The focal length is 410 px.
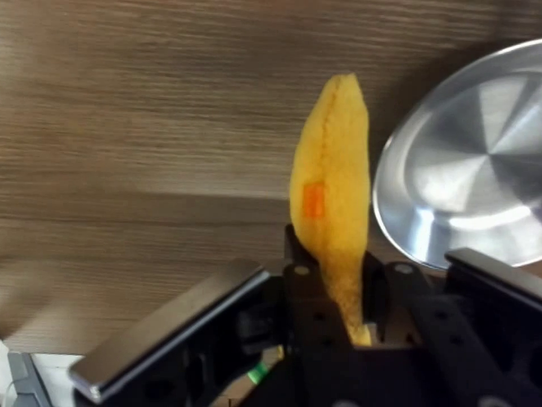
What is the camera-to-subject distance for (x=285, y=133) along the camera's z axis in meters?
0.23

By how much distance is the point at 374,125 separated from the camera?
0.23m

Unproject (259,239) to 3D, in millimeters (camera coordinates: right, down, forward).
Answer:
(-8, 24, 279)

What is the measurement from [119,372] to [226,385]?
1.46 inches

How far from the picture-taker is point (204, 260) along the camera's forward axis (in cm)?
29.0

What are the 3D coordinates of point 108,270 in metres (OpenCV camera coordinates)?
(-0.119, 0.049, 0.296)

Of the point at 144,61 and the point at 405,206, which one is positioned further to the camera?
the point at 405,206

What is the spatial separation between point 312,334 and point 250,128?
15.8 centimetres

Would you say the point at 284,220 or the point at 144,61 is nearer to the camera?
the point at 144,61

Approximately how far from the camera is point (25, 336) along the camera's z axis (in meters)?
0.34

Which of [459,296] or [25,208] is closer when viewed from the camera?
[459,296]

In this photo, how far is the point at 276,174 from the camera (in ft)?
0.82

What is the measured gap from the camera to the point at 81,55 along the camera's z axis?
0.21m

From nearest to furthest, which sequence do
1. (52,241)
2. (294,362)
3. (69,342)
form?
(294,362)
(52,241)
(69,342)

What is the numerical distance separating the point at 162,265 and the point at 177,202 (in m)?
0.06

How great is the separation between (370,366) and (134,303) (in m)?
0.27

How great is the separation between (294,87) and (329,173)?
4.06 inches

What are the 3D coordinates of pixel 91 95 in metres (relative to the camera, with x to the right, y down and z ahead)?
(-0.097, -0.058, 0.220)

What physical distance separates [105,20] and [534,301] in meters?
0.20

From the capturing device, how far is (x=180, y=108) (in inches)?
8.82

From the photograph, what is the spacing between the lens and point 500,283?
11.6cm

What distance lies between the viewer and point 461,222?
26.0 cm

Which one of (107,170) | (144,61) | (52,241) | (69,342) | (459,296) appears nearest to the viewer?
(459,296)
